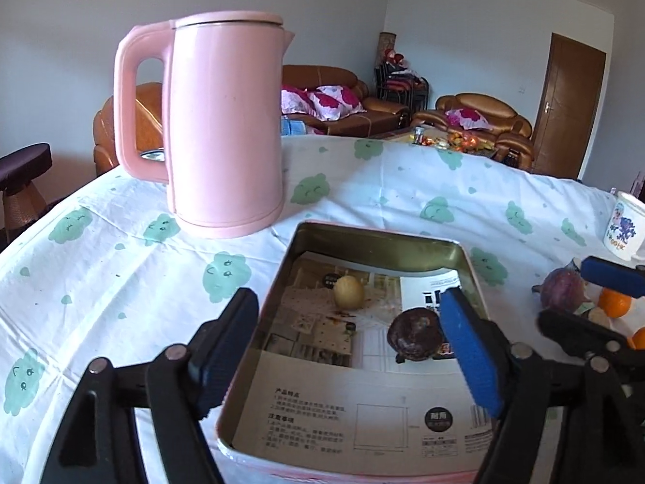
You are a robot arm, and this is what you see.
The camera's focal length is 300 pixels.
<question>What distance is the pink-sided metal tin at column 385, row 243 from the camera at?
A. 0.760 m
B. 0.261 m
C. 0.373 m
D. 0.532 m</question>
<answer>B</answer>
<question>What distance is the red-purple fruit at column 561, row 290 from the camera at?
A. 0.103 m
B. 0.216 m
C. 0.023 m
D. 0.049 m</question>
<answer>B</answer>
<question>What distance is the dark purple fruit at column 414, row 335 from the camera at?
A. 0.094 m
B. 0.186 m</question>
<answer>B</answer>
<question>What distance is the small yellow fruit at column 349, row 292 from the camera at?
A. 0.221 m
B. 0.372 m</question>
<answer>A</answer>
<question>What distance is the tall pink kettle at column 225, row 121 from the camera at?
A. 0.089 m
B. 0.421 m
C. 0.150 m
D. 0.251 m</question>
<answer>D</answer>
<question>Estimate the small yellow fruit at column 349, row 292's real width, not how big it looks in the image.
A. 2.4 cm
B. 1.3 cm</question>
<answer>A</answer>
